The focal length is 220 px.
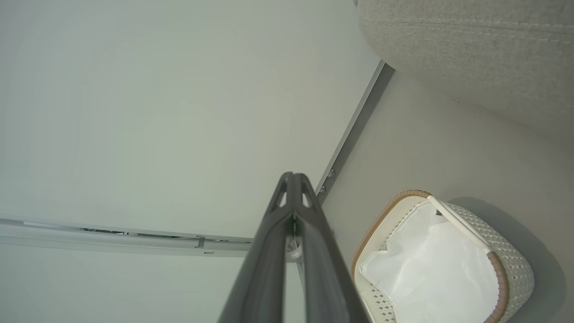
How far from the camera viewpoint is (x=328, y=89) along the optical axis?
69.2 cm

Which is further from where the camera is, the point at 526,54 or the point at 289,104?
the point at 289,104

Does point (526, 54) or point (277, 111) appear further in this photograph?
point (277, 111)

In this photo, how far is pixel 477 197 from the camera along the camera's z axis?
0.440 m

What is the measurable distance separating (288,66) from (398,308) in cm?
69.3

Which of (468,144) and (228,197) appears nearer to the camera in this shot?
(468,144)

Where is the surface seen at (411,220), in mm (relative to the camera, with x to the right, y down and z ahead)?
(265, 88, 462)

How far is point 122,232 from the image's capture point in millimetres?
858

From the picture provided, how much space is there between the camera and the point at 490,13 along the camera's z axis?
0.154 meters

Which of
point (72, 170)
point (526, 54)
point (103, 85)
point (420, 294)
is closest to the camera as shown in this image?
point (526, 54)

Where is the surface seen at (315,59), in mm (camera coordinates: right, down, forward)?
(81, -351, 637)

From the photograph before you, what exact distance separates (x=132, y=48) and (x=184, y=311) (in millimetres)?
780

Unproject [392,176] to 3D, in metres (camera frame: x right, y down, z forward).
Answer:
(0.325, -0.006, 0.675)

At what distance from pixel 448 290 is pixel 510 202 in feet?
0.664

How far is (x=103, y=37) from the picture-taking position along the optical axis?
0.489 metres

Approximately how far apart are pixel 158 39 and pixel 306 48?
15.15 inches

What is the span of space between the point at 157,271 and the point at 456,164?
3.202ft

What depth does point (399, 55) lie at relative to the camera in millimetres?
306

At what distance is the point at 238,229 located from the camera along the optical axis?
0.995m

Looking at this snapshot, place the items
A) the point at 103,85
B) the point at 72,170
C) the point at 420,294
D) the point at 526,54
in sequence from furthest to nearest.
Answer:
the point at 72,170 → the point at 103,85 → the point at 420,294 → the point at 526,54

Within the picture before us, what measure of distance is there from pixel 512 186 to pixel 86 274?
1.145 m

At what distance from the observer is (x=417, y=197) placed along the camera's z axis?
405mm

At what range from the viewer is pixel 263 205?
93.0cm
